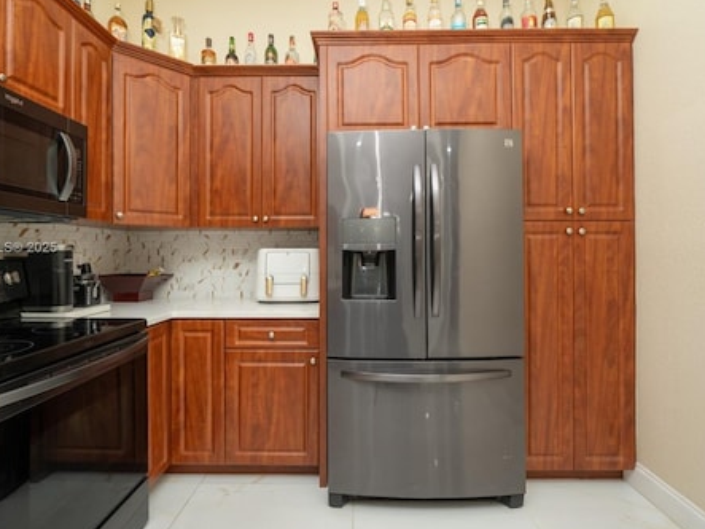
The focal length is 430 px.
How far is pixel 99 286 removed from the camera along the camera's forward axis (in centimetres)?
219

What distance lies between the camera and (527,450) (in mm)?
2145

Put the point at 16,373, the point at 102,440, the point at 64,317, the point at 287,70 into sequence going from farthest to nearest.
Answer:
the point at 287,70 → the point at 64,317 → the point at 102,440 → the point at 16,373

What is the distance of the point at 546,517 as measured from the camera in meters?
1.92

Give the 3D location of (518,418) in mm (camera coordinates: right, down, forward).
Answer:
(762, 701, 1972)

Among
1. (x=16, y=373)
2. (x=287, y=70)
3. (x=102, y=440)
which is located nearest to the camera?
(x=16, y=373)

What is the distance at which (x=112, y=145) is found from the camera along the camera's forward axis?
87.7 inches

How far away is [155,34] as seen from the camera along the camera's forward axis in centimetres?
251

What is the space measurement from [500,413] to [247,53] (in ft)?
8.30

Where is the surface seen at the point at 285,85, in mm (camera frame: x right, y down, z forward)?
(-394, -1068, 2510)

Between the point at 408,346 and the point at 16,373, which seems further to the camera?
the point at 408,346

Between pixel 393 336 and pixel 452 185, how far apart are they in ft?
2.43

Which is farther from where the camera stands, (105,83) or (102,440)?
(105,83)

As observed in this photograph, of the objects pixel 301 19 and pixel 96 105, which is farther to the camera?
pixel 301 19

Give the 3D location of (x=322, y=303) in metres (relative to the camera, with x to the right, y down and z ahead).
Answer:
(-0.14, 0.18, 2.08)

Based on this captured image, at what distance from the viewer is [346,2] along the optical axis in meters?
2.81

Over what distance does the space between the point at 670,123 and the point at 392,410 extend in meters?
1.79

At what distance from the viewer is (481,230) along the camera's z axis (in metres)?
1.94

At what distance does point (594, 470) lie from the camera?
2.15 meters

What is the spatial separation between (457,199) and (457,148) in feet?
0.76

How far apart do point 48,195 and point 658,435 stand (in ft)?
9.27

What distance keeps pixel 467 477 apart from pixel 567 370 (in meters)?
0.72

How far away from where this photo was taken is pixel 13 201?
58.6 inches
